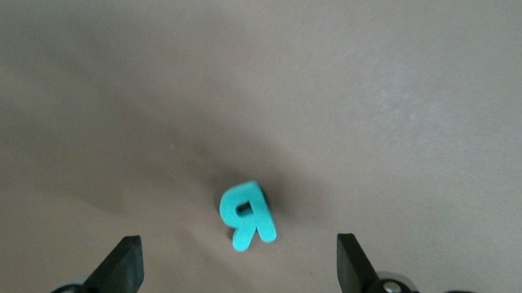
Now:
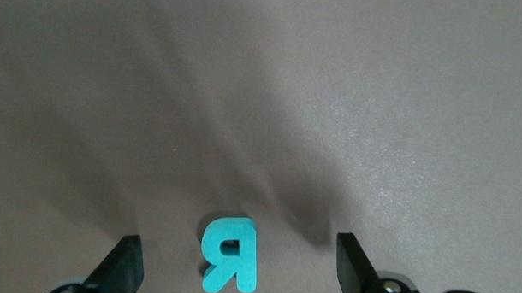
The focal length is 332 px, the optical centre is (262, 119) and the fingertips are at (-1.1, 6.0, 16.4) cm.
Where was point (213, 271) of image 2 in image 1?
[238, 232]
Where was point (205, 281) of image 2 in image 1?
[234, 242]
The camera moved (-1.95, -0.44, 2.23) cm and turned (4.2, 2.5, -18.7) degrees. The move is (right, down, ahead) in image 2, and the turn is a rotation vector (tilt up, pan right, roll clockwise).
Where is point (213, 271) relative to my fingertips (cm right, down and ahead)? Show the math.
In image 1: (238, 232)
Lens distortion: small
Corrected for the turn = (238, 232) rotated by (-4.2, -2.5, 18.7) degrees = (183, 244)
Parallax in x = 183 - 213 = -30 px
Pixels from centre = 183 - 262 = -79 px
Depth = (focal length · move right - pixels from centre · move ahead) / parallax = (332 · (-1.95) - (-79) · 2.23) / (-30) = (-647.4 - (-176.17)) / (-30) = -471.23 / (-30) = 15.7 cm
Right of the camera = (x - centre x) · depth / focal length = (213 - 262) · 15.7 / 332 = -2.3 cm
Down from the camera = (y - centre y) · depth / focal length = (271 - 119) · 15.7 / 332 = 7.2 cm
From the fingertips = (right, down, depth) - fingertips = (-2.3, 7.2, 15.7) - (-1.1, 6.0, 16.4) = (-1.2, 1.2, -0.7) cm
If I closed now, would that point be between the fingertips? maybe
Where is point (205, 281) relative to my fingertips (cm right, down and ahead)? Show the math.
In image 1: (234, 242)
Lens distortion: small
Corrected for the turn = (234, 242) rotated by (-4.2, -2.5, 18.7) degrees = (175, 252)
Parallax in x = 175 - 205 = -30 px
Pixels from centre = 175 - 262 = -87 px
Depth = (focal length · move right - pixels from centre · move ahead) / parallax = (332 · (-1.95) - (-87) · 2.23) / (-30) = (-647.4 - (-194.01)) / (-30) = -453.39 / (-30) = 15.1 cm
Right of the camera = (x - centre x) · depth / focal length = (205 - 262) · 15.1 / 332 = -2.6 cm
Down from the camera = (y - centre y) · depth / focal length = (281 - 119) · 15.1 / 332 = 7.4 cm
From the fingertips = (right, down, depth) - fingertips = (-2.6, 7.4, 15.1) - (-1.1, 6.0, 16.4) = (-1.5, 1.4, -1.3) cm
If I closed now, would that point be between the fingertips? maybe
